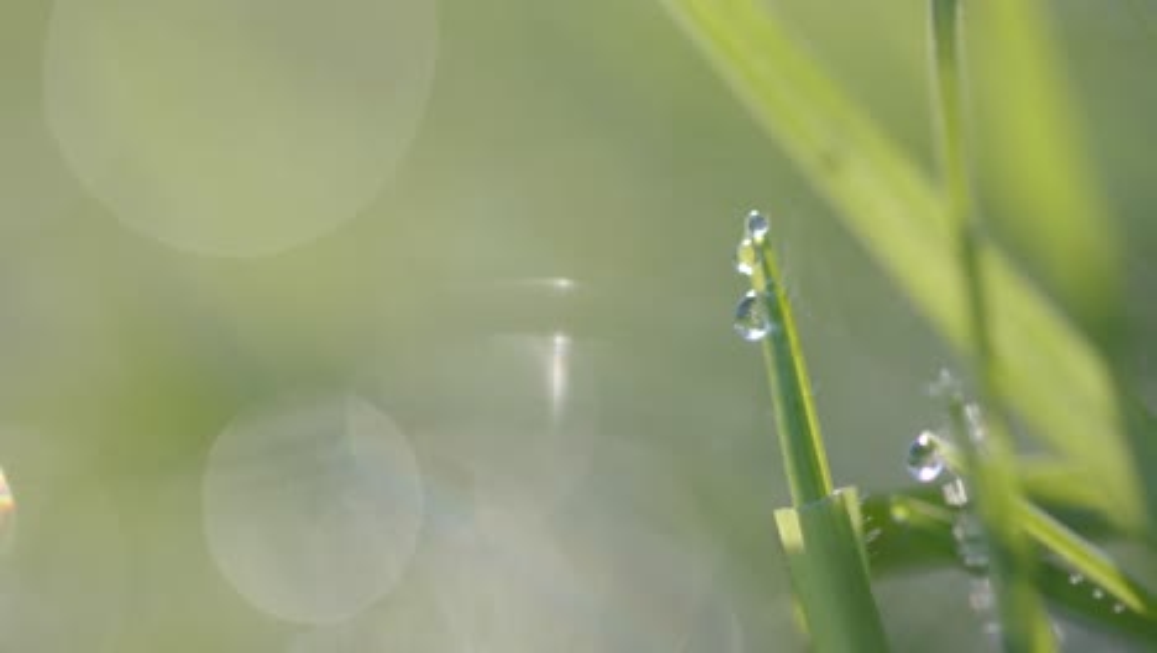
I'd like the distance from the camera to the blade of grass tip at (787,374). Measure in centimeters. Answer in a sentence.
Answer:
In camera coordinates, the blade of grass tip at (787,374) has a depth of 13.9 cm.
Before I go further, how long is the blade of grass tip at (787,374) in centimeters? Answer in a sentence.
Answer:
The longest side of the blade of grass tip at (787,374) is approximately 1.7 cm.
